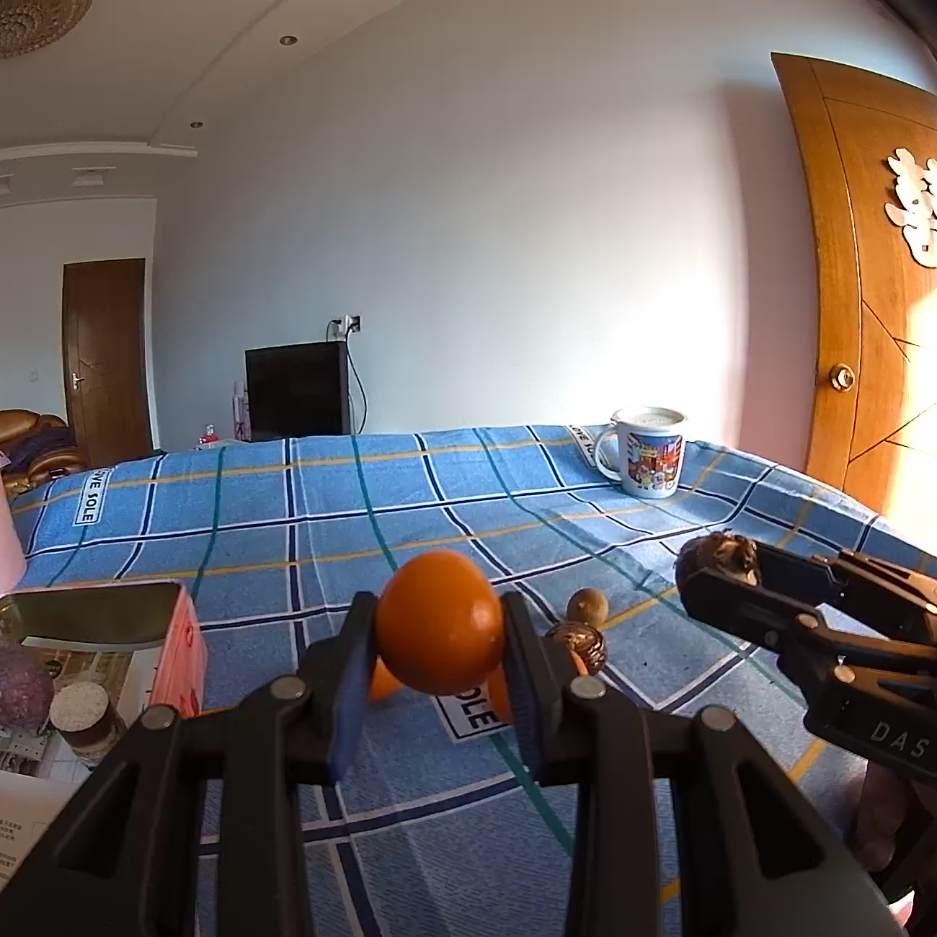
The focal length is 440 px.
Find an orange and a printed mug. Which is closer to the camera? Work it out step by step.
Orange: at (440, 613), depth ≈ 10.0 cm
Printed mug: at (652, 437), depth ≈ 45.9 cm
Depths: 10.0 < 45.9
Closer to the camera: orange
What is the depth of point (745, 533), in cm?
37.7
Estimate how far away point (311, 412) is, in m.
1.79
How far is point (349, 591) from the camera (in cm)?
29.9
